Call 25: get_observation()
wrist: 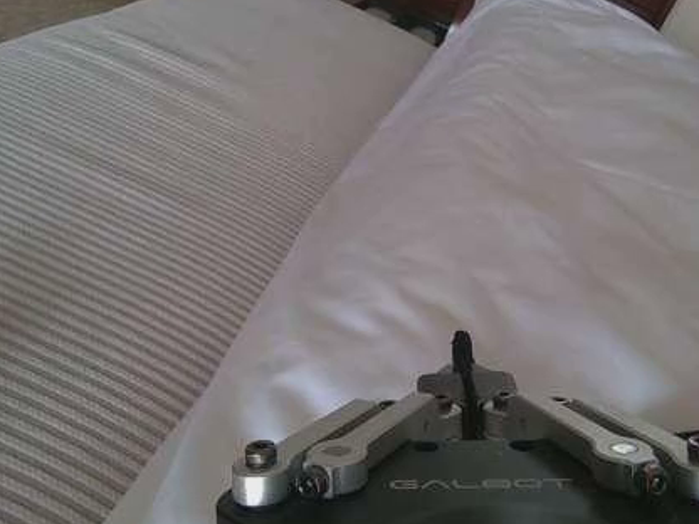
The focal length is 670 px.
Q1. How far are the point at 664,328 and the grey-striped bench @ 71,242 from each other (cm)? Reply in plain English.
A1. Taking depth into account, the point at 664,328 and the grey-striped bench @ 71,242 are 44.5 centimeters apart.

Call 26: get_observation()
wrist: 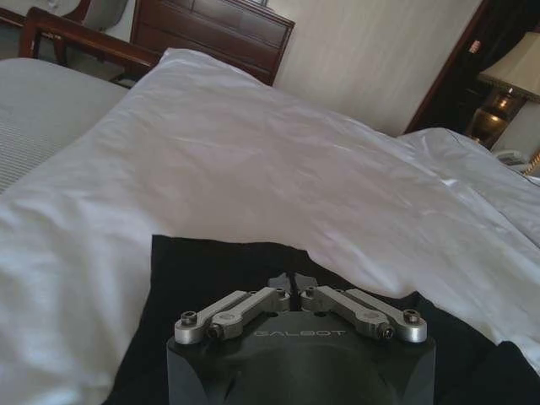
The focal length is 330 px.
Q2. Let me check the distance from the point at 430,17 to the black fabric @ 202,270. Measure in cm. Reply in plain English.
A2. The real-world distance between the point at 430,17 and the black fabric @ 202,270 is approximately 356.0 centimeters.

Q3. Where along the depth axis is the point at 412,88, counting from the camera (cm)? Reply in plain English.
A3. The distance between the lens and the point at 412,88 is 333.2 centimeters.

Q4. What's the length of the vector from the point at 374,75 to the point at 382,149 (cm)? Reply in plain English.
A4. From the point at 374,75 to the point at 382,149 it is 244.3 centimeters.

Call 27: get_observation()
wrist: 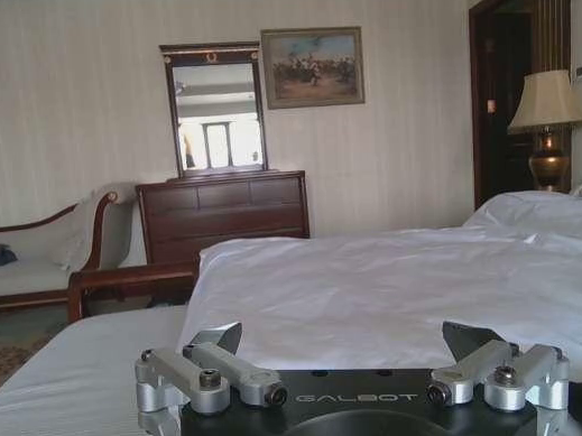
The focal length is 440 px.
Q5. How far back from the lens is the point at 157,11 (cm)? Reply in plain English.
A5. The camera sees the point at 157,11 at a depth of 340.3 centimeters.

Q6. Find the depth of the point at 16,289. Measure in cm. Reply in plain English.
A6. The point at 16,289 is at a depth of 275.8 centimeters.

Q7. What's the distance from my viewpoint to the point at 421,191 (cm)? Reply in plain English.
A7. In this image, the depth of the point at 421,191 is roughly 378.0 centimeters.

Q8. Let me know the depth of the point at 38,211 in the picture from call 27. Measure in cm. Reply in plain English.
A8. The point at 38,211 in the picture from call 27 is at a depth of 341.8 centimeters.

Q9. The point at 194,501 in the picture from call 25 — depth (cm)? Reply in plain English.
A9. The point at 194,501 in the picture from call 25 has a depth from the camera of 24.9 centimeters.

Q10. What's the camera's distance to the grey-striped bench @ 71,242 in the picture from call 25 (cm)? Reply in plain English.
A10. Seen from the camera, the grey-striped bench @ 71,242 in the picture from call 25 lies at a depth of 55.2 centimeters.

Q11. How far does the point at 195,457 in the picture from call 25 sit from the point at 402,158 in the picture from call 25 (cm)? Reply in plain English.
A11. The direct distance between the point at 402,158 in the picture from call 25 and the point at 195,457 in the picture from call 25 works out to 30.9 centimeters.

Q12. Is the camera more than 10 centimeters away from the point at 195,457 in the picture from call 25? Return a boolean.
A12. true

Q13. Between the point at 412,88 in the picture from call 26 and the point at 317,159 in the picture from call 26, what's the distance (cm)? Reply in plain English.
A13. The 3D distance between the point at 412,88 in the picture from call 26 and the point at 317,159 in the picture from call 26 comes to 307.4 centimeters.

